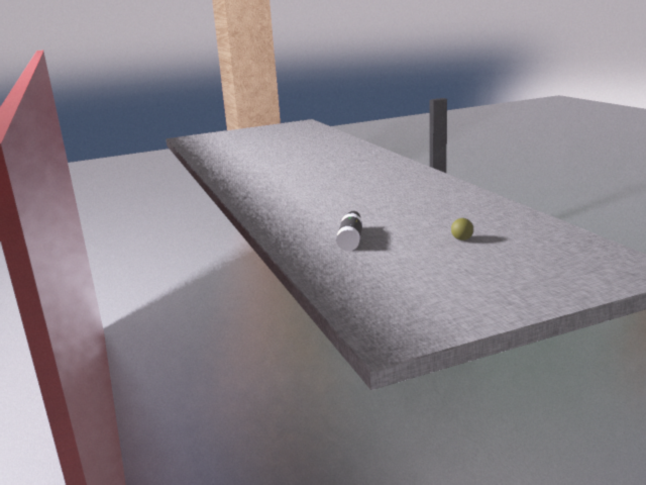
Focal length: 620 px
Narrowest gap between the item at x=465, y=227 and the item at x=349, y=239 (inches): 6.6
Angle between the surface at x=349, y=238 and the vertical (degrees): 0
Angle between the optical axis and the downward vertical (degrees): 69
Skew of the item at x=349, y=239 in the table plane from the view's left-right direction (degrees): 82
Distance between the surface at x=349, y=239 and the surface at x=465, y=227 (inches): 8.4
